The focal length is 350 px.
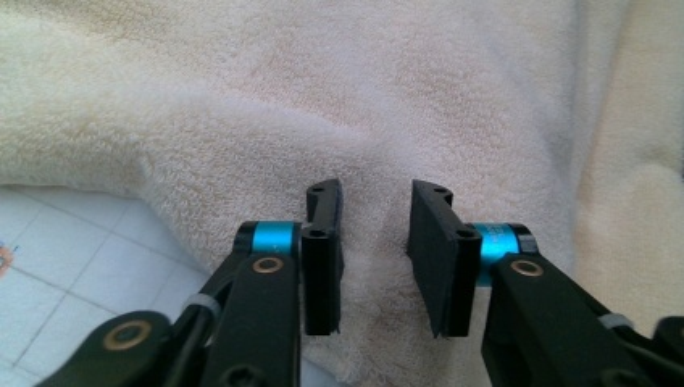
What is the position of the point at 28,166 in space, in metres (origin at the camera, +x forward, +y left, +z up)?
(0.111, 0.100, 0.009)

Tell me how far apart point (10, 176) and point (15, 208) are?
0.01 metres

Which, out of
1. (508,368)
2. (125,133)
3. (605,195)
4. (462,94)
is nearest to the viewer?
(508,368)

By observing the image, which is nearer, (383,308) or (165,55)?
(383,308)

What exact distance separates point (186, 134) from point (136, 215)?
0.03 m

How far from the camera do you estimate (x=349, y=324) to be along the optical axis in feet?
0.30

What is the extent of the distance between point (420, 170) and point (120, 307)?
0.10 metres

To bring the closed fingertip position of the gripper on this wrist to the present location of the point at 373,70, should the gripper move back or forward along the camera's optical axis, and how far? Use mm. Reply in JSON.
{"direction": "forward", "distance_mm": 36}

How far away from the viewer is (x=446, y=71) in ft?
0.52

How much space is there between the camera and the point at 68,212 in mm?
110

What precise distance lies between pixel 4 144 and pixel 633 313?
244 mm

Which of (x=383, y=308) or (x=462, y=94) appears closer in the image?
(x=383, y=308)

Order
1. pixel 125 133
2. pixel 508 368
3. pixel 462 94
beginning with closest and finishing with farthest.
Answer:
pixel 508 368 → pixel 125 133 → pixel 462 94

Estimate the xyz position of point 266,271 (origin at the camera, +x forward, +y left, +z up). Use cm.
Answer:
(6.9, 1.5, -1.5)

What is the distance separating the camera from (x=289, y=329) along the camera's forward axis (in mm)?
55

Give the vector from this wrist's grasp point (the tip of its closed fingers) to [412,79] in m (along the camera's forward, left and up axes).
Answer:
(0.039, -0.021, 0.057)

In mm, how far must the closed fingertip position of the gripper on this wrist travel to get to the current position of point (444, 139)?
49

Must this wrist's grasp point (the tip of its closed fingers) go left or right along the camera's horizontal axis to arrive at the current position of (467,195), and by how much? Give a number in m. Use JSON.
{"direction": "right", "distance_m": 0.035}

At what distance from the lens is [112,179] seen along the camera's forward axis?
0.11 m

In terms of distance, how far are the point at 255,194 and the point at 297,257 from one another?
2.9 cm

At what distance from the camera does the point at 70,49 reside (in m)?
0.12

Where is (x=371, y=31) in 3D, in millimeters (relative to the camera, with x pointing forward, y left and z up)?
(162, -14, 75)

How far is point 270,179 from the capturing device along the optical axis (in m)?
0.10

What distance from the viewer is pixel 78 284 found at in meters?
0.10

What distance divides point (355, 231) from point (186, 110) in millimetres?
65

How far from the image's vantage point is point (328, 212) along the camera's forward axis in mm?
84

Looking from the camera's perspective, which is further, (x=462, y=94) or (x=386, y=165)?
(x=462, y=94)
